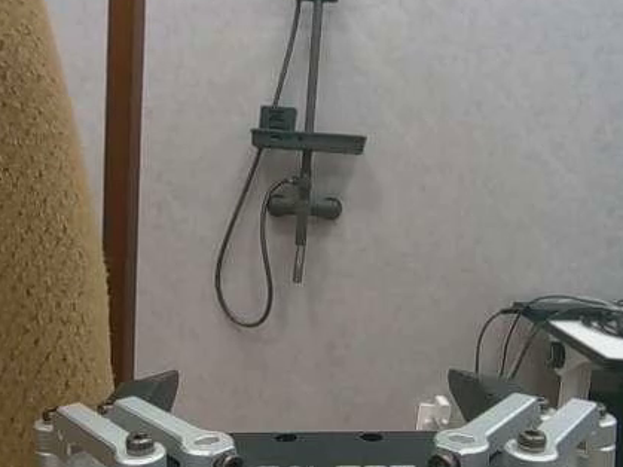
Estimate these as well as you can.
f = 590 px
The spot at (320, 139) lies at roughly 140 cm from the camera.
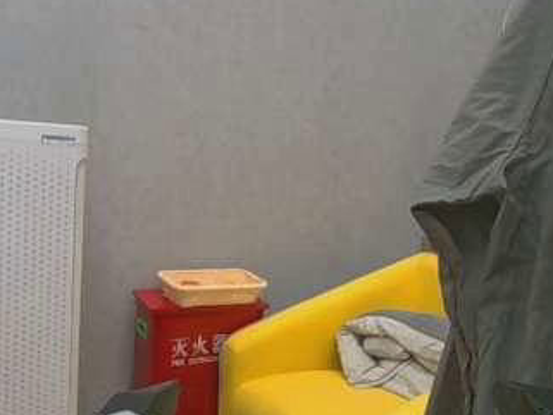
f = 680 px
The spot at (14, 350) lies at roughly 157 cm from the camera.
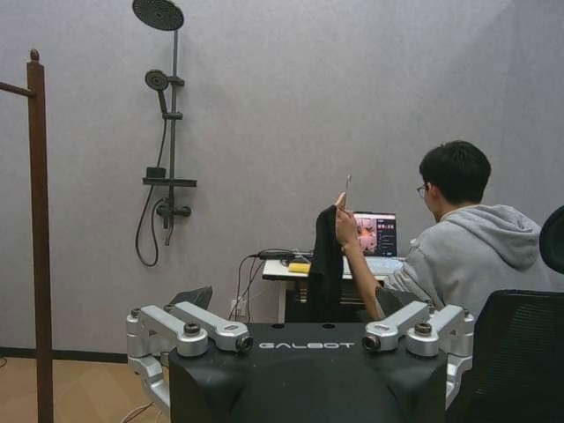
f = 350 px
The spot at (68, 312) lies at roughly 206 cm from the camera.
